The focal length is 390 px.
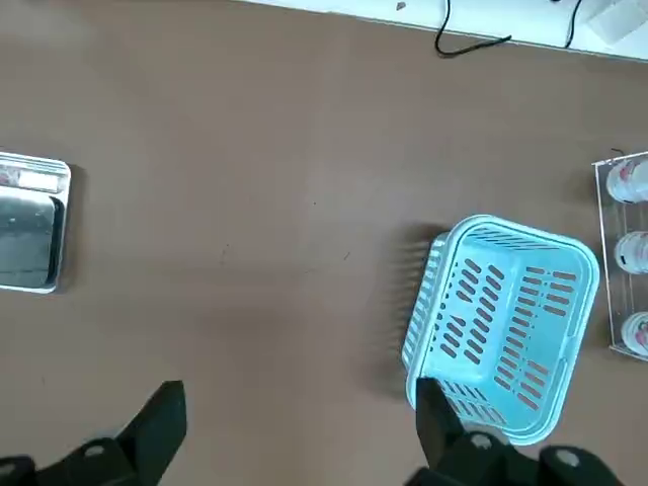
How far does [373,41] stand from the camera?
0.628 metres

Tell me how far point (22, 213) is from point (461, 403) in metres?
0.709

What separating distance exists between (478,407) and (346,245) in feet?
1.004

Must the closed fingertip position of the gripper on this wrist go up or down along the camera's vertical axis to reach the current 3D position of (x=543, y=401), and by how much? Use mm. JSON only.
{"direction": "down", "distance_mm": 154}

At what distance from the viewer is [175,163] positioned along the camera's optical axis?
621 mm

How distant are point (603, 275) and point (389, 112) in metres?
0.453

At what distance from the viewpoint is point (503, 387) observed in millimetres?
601

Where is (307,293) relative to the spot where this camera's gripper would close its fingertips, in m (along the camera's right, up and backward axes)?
(-0.021, -0.024, -0.481)

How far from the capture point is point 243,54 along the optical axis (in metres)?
0.620

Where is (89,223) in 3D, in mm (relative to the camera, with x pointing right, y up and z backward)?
(-375, 34, -619)

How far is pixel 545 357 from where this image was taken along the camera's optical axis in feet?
1.763

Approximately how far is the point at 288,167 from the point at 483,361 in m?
0.452

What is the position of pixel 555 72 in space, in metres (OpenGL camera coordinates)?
(0.379, 0.284, -0.641)

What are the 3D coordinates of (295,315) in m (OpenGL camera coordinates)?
(-0.049, -0.115, -0.637)

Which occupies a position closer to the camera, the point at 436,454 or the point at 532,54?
the point at 436,454

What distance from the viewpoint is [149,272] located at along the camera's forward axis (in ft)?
2.053

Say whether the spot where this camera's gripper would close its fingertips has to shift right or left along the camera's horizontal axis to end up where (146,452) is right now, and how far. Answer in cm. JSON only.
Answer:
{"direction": "left", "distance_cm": 4.3}

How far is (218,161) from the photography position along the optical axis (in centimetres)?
62.4

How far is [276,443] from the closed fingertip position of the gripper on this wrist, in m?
0.564

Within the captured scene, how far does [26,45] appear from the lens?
1.989ft

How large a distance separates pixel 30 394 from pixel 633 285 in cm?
100.8

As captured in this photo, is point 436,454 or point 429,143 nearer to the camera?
point 436,454

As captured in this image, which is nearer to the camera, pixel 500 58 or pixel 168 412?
pixel 168 412

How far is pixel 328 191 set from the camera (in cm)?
63.3

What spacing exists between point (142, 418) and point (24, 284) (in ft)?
2.053
